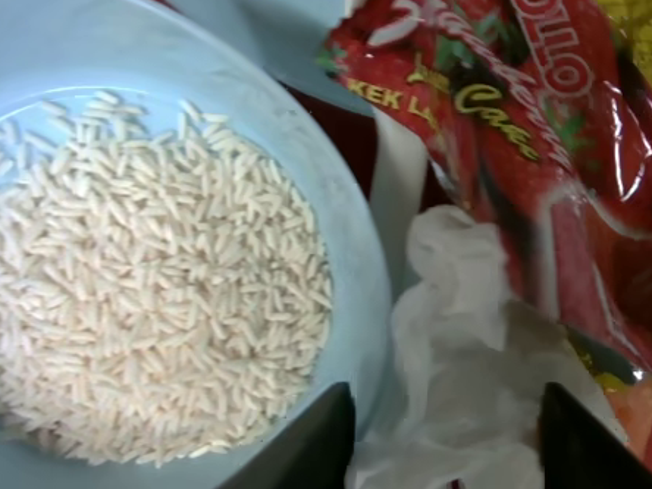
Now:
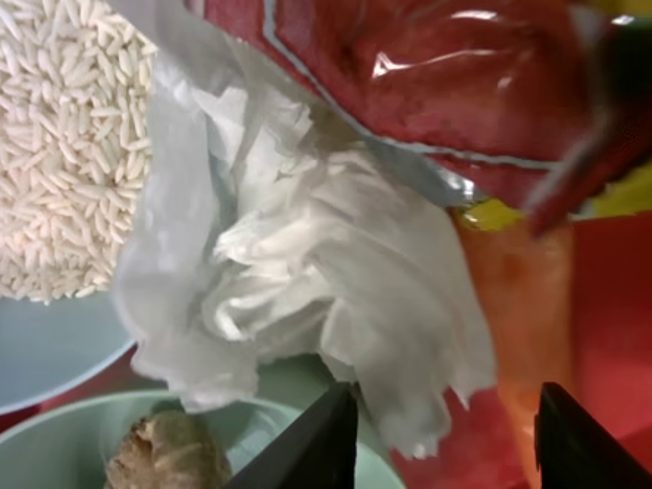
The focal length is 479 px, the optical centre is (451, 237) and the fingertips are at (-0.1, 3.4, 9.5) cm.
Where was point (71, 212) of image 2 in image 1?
[213, 384]
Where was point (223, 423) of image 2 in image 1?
out of view
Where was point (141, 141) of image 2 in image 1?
[282, 314]
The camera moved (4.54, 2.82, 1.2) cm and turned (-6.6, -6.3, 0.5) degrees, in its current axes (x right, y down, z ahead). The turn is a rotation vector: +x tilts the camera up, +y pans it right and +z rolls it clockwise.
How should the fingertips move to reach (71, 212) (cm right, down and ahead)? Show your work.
Match in image 1: (213, 384)
Lens distortion: small
Without the rotation = (213, 384) rotated by (6.6, 6.3, -0.5) degrees = (282, 322)
Shift in x = 282 - 71 = 211 px
Pixels from centre = 282 - 451 = -169 px
Depth = (focal length × move right - pixels from centre × move ahead) / shift = (479 × 4.54 - (-169) × 1.2) / 211 = (2174.66 - (-202.8)) / 211 = 2377.46 / 211 = 11.3 cm
Right of the camera = (x - centre x) × depth / focal length = (71 - 451) × 11.3 / 479 = -9.0 cm
Down from the camera = (y - centre y) × depth / focal length = (212 - 237) × 11.3 / 479 = -0.6 cm
From the fingertips = (right, down, depth) - fingertips = (-9.0, -0.6, 11.3) - (-0.1, 3.4, 9.5) = (-8.9, -4.0, 1.8) cm
If I closed now, would that point be between the fingertips? no
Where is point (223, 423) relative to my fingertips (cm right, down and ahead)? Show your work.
Match in image 1: out of view, so can't triangulate
Depth by eye ≈ 14.7 cm
Right of the camera = (x - centre x) × depth / focal length = (223 - 451) × 14.7 / 479 = -7.0 cm
Down from the camera = (y - centre y) × depth / focal length = (423 - 237) × 14.7 / 479 = 5.7 cm
From the fingertips = (right, down, depth) - fingertips = (-7.0, 5.7, 14.7) - (-0.1, 3.4, 9.5) = (-6.9, 2.3, 5.2) cm
If I closed now, would that point be between the fingertips? no
